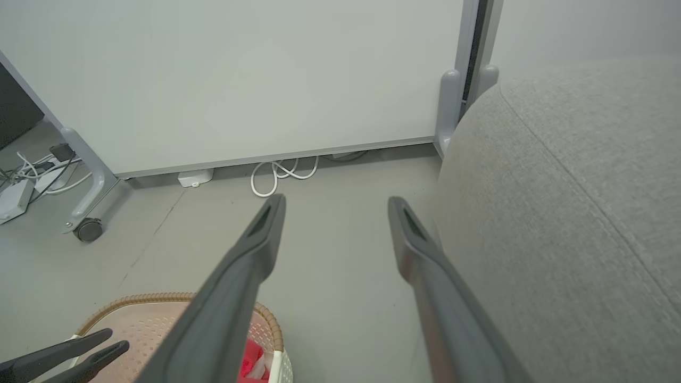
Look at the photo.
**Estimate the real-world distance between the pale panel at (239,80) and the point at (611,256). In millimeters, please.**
approx 627 mm

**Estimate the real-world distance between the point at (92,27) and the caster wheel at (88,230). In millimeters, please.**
approx 492 mm

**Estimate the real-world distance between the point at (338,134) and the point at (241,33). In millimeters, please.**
approx 296 mm

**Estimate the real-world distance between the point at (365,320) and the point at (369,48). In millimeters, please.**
approx 515 mm

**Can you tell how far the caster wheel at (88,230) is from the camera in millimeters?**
657 mm or so.

